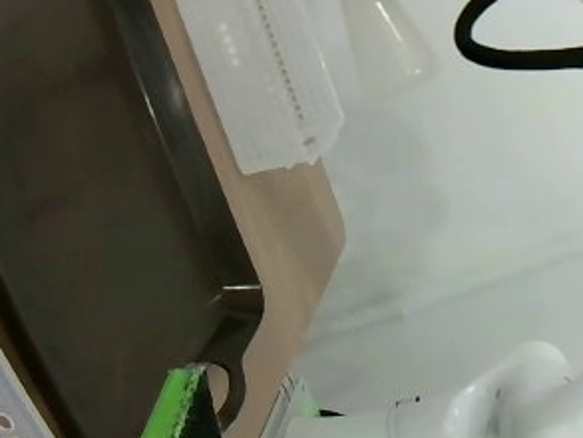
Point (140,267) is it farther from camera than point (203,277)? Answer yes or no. No.
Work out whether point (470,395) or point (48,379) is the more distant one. Probably point (470,395).
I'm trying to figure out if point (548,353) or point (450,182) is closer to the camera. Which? It looks like point (548,353) is nearer.
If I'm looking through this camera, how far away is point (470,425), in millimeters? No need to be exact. About 933 mm.
